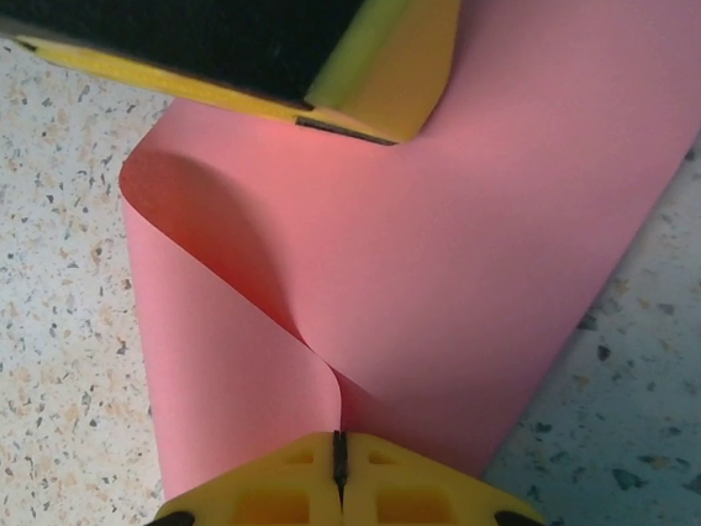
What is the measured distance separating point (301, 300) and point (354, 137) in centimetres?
3.5

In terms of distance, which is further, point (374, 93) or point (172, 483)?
point (172, 483)

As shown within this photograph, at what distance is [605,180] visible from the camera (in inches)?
3.25

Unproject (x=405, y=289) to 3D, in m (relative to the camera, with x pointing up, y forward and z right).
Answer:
(-0.005, 0.093, 0.010)

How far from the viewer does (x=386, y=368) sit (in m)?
0.09

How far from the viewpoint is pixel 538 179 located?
86 millimetres

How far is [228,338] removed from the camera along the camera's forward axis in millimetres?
104

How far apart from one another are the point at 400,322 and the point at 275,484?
0.123 ft

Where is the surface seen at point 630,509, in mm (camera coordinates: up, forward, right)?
(-41, 80, 47)

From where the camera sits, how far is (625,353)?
0.08 m

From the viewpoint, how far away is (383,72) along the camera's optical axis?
6.4 centimetres

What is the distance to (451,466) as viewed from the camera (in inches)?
3.48

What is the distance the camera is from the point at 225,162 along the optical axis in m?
0.11

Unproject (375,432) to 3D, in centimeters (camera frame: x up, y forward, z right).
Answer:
(-3.3, 9.3, 0.5)

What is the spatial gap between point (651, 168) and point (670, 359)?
32 millimetres

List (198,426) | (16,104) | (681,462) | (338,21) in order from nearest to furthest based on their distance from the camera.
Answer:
(338,21) → (681,462) → (198,426) → (16,104)

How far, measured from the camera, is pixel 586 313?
8.4 cm

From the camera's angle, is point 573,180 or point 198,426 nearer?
point 573,180

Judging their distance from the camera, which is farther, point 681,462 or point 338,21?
point 681,462

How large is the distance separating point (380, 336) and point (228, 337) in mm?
34

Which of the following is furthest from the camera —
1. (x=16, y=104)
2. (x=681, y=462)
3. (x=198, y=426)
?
(x=16, y=104)

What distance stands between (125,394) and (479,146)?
3.90 inches

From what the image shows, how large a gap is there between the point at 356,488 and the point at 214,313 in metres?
0.05
